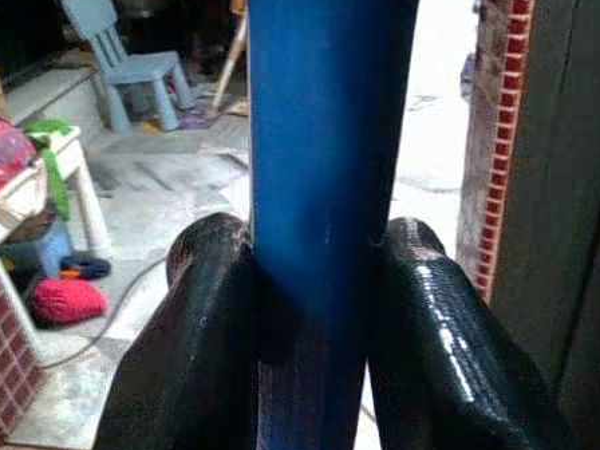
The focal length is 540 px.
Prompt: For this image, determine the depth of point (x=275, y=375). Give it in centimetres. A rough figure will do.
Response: I'd estimate 9 centimetres.

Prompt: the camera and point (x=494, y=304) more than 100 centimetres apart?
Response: no

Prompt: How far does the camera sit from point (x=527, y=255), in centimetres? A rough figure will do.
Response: Estimated at 73 centimetres.

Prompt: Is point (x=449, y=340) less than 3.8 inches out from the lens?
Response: yes

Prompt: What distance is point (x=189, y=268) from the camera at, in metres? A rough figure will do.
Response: It's roughly 0.08 metres from the lens.

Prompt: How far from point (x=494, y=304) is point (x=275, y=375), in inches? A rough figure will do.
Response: My estimate is 29 inches.

